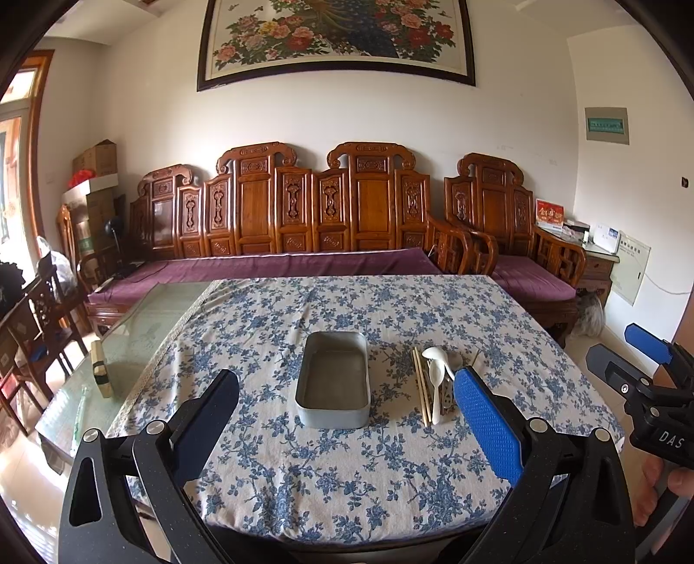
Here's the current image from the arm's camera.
hey which is further back, point (485,444) or point (485,149)
Answer in a sentence.
=> Of the pair point (485,444) and point (485,149), the one farther out is point (485,149).
Measure how far point (485,149) and point (508,163) are from each other. Answer in a sentence.
=> As the crow flies, point (485,149) to point (508,163) is 0.6 feet.
i need the depth for point (191,135)
Answer in a sentence.
=> The camera is separated from point (191,135) by 4.3 feet.
depth of point (286,182)
Answer in a sentence.
=> Relative to the camera, point (286,182) sits at a depth of 4.7 feet.
Tell me the distance from the viewpoint to point (508,163). Answer in a sentence.
=> The depth of point (508,163) is 4.6 feet.
Compute the norm of the vector from point (506,248) to point (191,135). Answer in a sentence.
=> The Euclidean distance from point (506,248) to point (191,135) measures 7.3 feet.
Along the viewing direction, how far away is point (242,254)? Answer in a sentence.
=> From the viewpoint of this photo, point (242,254) is 5.1 feet away.
